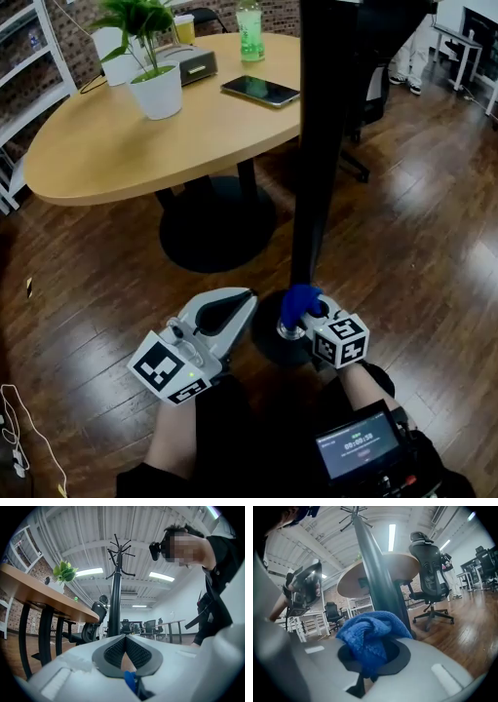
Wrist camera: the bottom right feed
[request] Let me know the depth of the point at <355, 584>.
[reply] 1.6 ft
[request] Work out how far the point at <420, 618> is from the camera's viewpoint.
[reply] 3.5 ft
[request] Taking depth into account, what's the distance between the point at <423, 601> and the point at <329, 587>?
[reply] 18.4 ft
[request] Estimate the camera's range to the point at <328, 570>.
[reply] 7.6 ft
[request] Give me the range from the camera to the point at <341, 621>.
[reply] 7.0 ft
